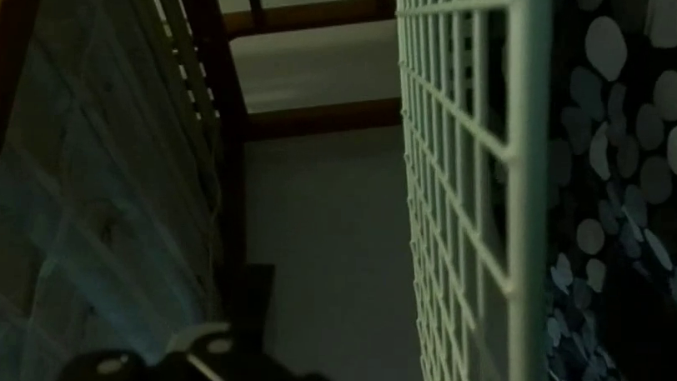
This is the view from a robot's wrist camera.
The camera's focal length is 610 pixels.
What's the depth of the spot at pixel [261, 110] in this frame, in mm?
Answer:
It's roughly 1929 mm from the lens.
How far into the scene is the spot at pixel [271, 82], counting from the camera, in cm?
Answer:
Estimated at 202.5 cm.
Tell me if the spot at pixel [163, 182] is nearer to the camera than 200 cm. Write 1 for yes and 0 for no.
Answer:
1
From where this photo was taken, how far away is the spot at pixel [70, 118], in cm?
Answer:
It's about 70.4 cm away.
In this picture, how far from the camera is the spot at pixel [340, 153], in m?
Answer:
Around 1.837 m.
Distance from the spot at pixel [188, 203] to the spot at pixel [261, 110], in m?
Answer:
Roughly 0.762 m in a straight line.
